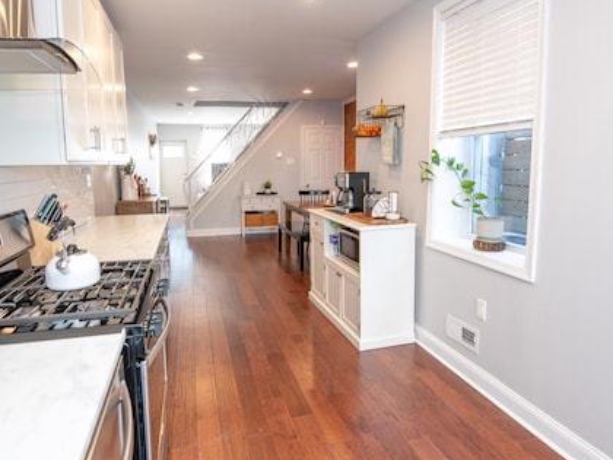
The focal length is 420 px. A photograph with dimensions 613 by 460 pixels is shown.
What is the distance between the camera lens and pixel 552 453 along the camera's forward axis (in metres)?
2.16

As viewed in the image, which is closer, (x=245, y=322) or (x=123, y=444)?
(x=123, y=444)

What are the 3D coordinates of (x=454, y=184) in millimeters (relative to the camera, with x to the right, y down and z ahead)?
(1003, -319, 3027)

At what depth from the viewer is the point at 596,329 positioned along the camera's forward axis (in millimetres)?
2013

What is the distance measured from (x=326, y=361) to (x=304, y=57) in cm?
320

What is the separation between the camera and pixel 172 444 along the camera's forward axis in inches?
80.9

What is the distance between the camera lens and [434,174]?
3019 millimetres

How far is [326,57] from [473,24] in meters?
2.18

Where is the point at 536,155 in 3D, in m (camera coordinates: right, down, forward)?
(1.12, -0.37, 2.21)

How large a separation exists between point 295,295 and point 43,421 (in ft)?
12.0

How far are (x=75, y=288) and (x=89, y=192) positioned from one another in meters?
2.45

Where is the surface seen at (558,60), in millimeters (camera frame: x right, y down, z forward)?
(1158, -796, 2080)

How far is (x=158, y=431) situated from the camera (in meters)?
1.62

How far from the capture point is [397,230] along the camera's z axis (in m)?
3.17

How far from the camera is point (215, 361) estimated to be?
2912 millimetres

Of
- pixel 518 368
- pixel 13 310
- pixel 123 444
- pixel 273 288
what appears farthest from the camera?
pixel 273 288

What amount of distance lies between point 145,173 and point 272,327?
24.9 feet

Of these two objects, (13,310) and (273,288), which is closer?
(13,310)

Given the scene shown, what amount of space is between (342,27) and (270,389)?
291 centimetres

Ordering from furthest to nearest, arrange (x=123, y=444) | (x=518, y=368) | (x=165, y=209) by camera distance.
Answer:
(x=165, y=209) → (x=518, y=368) → (x=123, y=444)

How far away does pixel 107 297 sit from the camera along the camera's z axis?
1.44 m

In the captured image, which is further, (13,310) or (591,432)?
(591,432)

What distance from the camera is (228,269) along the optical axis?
541 centimetres
